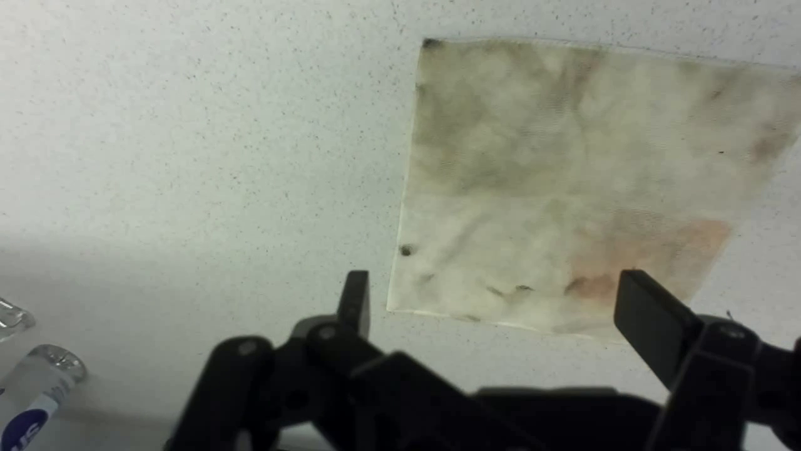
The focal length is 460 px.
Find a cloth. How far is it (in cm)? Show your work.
Position in the image: (562, 156)
Opposite edges: (408, 168), (749, 210)
Span in pixels = √((749 − 408)² + (210 − 168)²) = 344 px
Actual span ≈ 28.8 cm
Depth = focal length × actual span ÷ span in pixels = 460 × 28.8 ÷ 344 = 38.5 cm
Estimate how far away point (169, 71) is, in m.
0.38
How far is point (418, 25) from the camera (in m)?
0.33
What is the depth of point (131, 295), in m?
0.54
